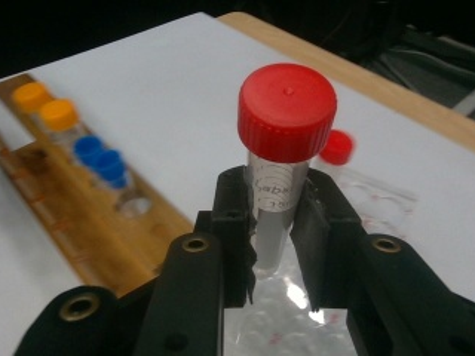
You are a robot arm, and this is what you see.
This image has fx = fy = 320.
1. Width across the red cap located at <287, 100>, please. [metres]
0.016 meters
